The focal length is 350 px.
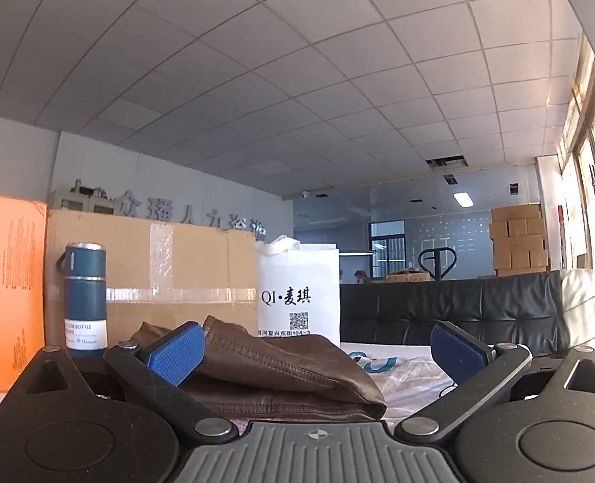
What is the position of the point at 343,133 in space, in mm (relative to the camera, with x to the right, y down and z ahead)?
(529, -1255, 3928)

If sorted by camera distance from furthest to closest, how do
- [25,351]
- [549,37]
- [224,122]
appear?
1. [224,122]
2. [549,37]
3. [25,351]

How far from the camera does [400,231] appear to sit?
5.814 meters

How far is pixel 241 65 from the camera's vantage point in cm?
261.5

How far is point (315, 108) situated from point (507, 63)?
1918 millimetres

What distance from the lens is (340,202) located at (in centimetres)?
612.5

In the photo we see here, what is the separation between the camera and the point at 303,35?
7.378ft

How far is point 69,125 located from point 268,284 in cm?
383.3

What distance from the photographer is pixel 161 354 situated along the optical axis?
0.315 feet

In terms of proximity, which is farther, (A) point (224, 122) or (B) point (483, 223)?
(B) point (483, 223)

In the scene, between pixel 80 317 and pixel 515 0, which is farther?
pixel 515 0

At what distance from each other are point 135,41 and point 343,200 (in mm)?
4525

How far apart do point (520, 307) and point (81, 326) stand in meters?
1.612

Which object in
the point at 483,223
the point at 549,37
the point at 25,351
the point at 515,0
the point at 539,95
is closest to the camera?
the point at 25,351

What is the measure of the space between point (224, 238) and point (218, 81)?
2.649m

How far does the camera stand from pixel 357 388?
284 mm

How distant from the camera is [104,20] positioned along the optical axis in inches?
72.71

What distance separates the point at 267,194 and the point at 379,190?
194.5cm

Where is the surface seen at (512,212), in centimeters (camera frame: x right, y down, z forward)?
(242.9, -33.1, 345.4)

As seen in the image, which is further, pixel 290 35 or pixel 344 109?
pixel 344 109

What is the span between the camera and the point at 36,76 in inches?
89.07

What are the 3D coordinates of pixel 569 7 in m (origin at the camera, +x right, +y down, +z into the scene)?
(1.842, -1.623, 1.448)

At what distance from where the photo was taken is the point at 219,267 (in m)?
0.660
